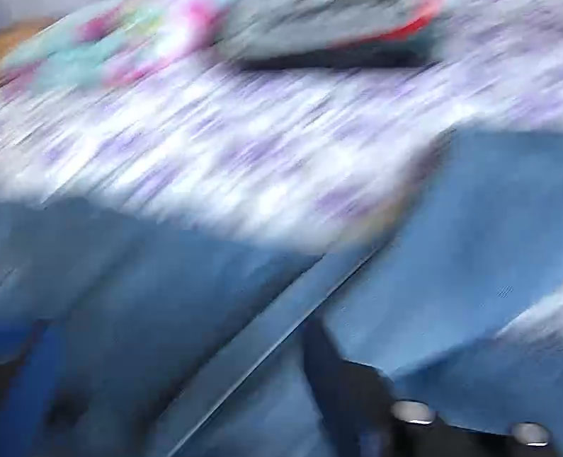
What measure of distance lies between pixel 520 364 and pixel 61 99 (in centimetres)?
68.9

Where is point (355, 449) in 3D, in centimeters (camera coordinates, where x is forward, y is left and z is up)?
(7.9, -1.7, -4.4)

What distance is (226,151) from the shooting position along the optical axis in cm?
38.7

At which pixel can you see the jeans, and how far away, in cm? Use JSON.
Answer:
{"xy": [251, 270], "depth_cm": 20.9}

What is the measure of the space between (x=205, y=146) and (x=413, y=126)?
193 millimetres

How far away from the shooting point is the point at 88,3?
97.3cm

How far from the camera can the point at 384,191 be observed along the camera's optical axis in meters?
0.295

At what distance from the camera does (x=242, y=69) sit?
55.1 centimetres

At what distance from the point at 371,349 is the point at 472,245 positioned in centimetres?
7.8

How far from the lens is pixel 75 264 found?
22.9cm

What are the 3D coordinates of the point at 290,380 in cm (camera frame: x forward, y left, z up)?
(16.1, -0.5, -5.8)

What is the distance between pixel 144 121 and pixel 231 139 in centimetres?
13.6

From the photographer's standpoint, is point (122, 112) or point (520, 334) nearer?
point (520, 334)

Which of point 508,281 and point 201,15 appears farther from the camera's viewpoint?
point 201,15

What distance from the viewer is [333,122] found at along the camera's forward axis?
39.5cm

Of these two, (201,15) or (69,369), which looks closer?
(69,369)

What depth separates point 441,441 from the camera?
0.073m

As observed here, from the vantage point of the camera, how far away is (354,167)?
32.2cm
